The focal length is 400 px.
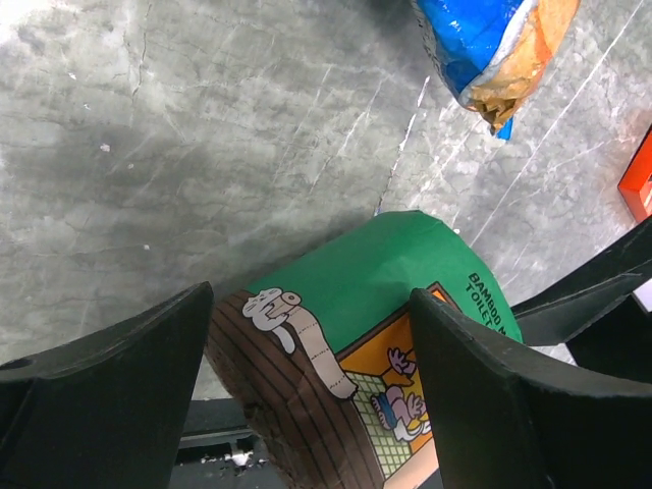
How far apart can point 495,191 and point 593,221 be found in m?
0.21

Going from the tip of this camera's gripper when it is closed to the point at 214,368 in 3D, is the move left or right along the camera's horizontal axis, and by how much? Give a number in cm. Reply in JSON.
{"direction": "left", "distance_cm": 3.8}

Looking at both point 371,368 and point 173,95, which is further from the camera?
point 173,95

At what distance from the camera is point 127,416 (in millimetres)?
87

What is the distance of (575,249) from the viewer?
431 millimetres

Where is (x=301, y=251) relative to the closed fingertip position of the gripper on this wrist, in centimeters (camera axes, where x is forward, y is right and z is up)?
(7.3, -0.7, 1.5)

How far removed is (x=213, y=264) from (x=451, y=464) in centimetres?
13.7

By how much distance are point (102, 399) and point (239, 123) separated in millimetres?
133

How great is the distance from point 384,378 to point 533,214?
0.928ft

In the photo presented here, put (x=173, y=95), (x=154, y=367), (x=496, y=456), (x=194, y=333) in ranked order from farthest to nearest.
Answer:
(x=173, y=95), (x=194, y=333), (x=154, y=367), (x=496, y=456)

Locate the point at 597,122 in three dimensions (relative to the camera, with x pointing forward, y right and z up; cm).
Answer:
(36.6, 25.3, 11.5)

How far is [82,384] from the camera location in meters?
0.07

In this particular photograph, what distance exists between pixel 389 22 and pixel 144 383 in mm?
200

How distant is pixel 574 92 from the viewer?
326 millimetres

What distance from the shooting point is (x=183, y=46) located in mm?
156

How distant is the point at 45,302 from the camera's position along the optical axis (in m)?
0.16

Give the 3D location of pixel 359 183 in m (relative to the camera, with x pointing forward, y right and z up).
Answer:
(0.230, 0.020, 0.036)

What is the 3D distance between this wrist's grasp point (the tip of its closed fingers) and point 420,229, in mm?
60

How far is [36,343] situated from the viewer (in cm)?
16.2

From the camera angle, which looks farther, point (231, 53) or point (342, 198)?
point (342, 198)

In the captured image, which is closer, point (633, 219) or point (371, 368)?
point (371, 368)

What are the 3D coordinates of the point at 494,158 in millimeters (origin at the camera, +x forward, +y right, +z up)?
(294, 126, 66)

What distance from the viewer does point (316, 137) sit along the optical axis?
0.20m

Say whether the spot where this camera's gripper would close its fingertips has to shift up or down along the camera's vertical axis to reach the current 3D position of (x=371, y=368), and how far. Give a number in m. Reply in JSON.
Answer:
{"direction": "down", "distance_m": 0.024}

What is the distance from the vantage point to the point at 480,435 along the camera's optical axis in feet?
0.27

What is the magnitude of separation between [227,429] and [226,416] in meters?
0.01

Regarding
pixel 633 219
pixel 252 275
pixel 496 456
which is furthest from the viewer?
pixel 633 219
